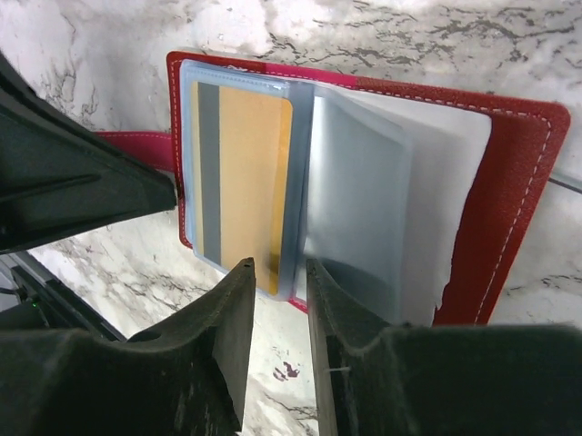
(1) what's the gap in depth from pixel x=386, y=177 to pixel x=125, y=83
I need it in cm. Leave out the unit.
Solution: 8.7
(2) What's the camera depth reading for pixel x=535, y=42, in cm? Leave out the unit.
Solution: 9.1
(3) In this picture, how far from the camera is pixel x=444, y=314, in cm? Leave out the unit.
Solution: 12.4
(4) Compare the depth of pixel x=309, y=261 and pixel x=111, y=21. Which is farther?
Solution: pixel x=111, y=21
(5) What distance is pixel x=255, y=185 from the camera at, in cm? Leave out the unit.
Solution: 14.6
